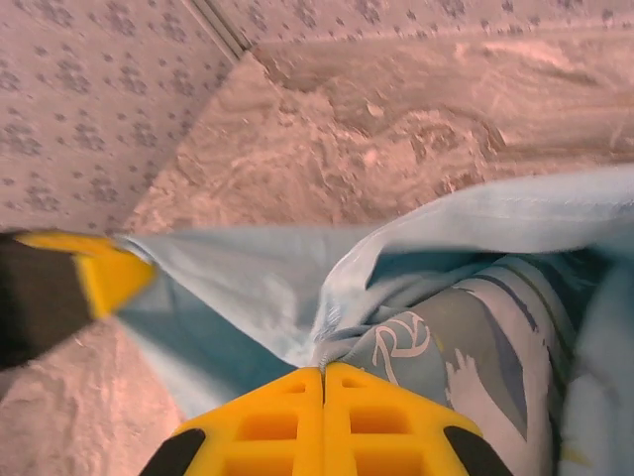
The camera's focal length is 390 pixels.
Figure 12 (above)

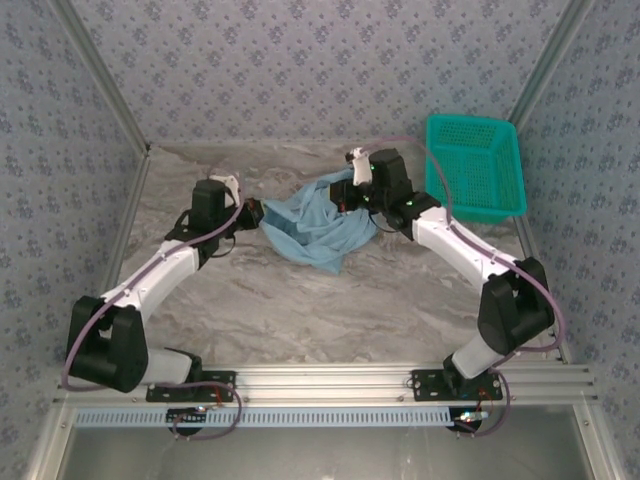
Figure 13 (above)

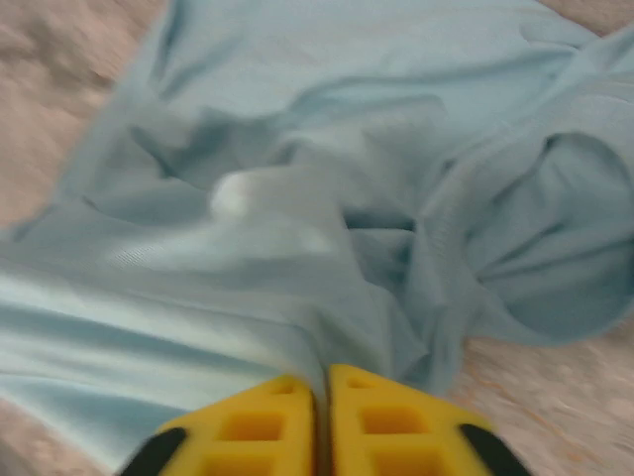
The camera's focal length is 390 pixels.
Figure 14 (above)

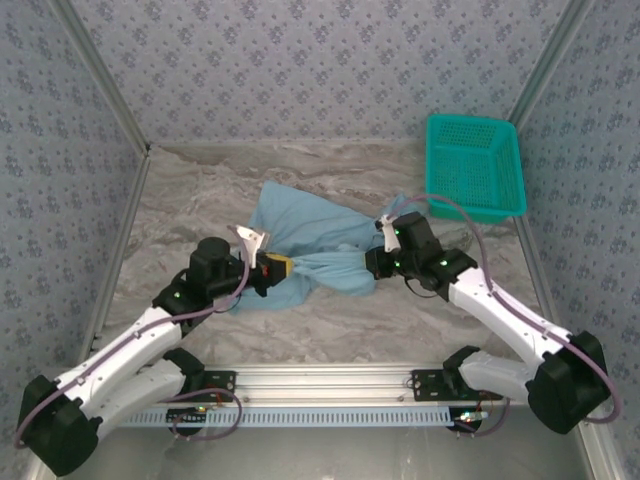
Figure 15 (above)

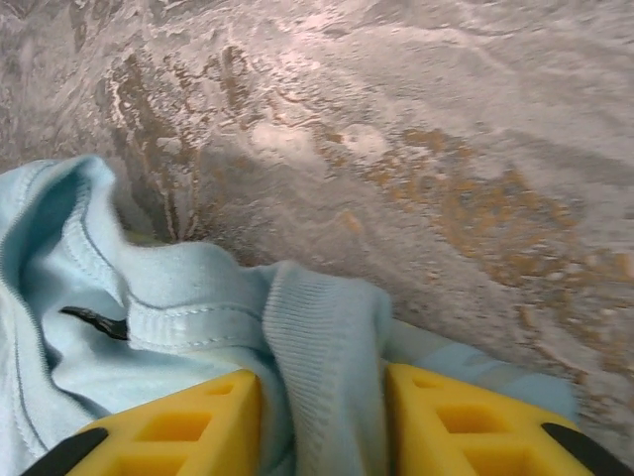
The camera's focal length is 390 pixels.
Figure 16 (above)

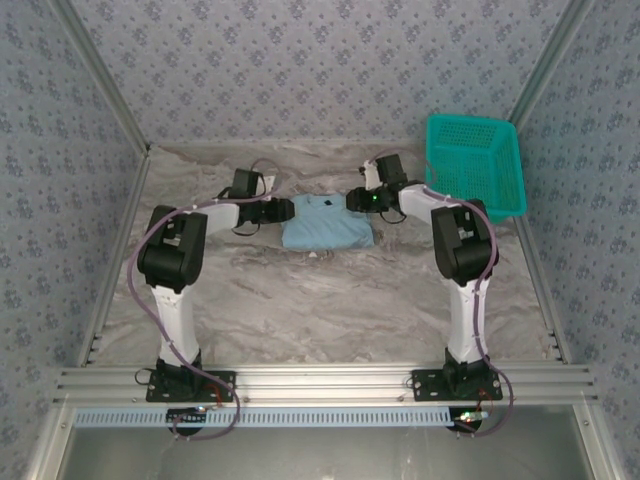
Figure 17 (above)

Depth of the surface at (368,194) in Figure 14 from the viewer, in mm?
220 mm

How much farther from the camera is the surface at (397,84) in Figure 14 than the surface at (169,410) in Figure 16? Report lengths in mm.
160 mm

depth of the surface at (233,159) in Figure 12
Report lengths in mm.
544 mm

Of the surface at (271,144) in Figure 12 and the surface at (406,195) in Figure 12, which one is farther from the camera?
The surface at (271,144) in Figure 12

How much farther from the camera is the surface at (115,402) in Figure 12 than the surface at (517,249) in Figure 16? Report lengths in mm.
333 mm

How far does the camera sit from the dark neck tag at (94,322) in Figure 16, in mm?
125 mm

